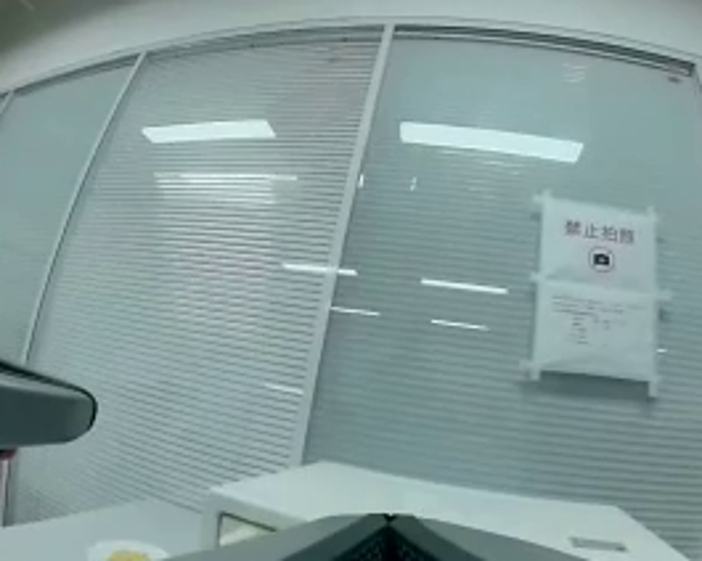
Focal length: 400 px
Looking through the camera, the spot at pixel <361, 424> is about 0.905 metres away.
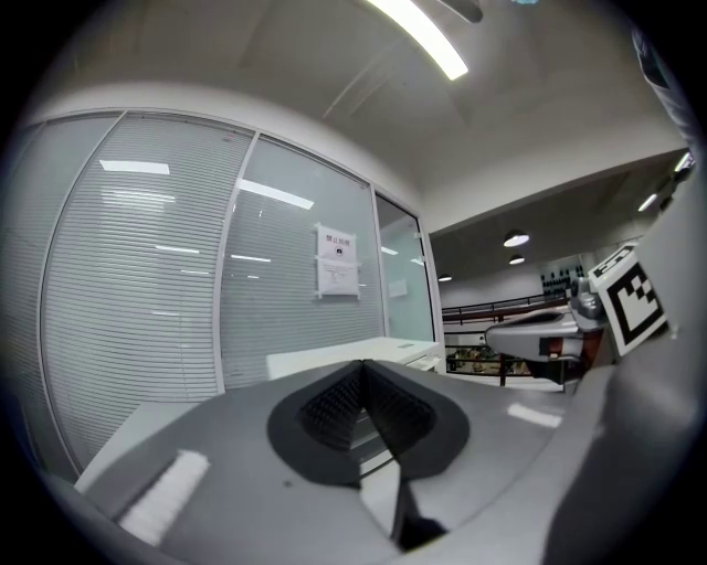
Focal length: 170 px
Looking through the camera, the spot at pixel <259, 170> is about 0.834 metres away.
